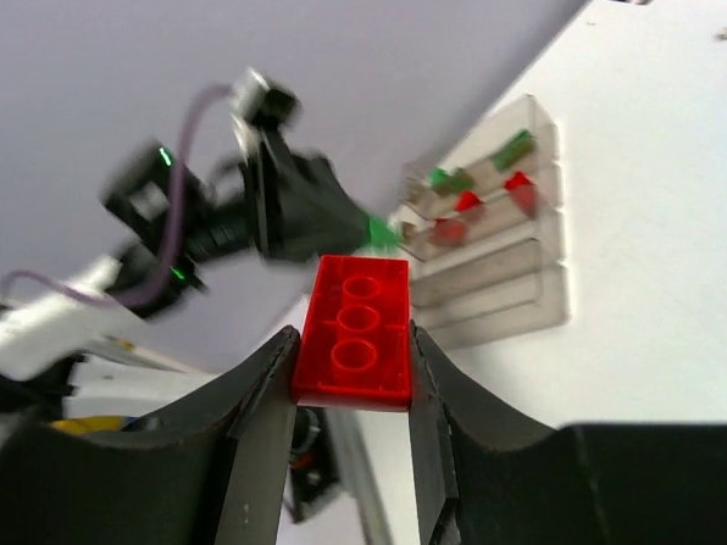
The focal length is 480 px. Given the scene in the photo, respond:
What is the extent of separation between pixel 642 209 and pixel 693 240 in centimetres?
6.9

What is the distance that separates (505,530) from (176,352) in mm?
1008

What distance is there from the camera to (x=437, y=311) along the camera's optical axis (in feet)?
2.163

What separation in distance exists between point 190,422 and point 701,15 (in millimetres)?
724

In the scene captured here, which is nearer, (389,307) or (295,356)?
(295,356)

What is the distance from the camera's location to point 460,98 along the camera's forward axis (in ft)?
2.664

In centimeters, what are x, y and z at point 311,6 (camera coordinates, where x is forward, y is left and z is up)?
(68.9, 7.4, 38.1)

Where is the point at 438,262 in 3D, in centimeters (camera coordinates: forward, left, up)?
(70.8, -11.2, 1.4)

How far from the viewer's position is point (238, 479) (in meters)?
0.080

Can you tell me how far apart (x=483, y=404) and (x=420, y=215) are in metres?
0.688

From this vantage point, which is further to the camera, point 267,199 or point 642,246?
point 642,246

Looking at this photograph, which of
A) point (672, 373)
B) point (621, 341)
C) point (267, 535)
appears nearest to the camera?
point (267, 535)

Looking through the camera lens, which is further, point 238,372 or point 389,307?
point 389,307

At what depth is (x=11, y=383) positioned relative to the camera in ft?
1.696

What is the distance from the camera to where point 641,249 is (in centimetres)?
47.7

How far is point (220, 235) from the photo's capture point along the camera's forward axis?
409 mm

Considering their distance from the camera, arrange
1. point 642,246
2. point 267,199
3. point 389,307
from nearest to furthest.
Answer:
point 389,307 → point 267,199 → point 642,246

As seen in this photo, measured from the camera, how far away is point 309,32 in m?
0.707

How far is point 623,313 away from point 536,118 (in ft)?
0.989

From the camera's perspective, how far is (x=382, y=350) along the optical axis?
0.137m

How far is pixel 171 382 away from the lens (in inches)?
24.25

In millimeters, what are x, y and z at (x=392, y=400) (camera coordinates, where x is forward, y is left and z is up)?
(124, -8, -34)

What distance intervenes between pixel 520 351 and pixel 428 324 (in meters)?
0.158
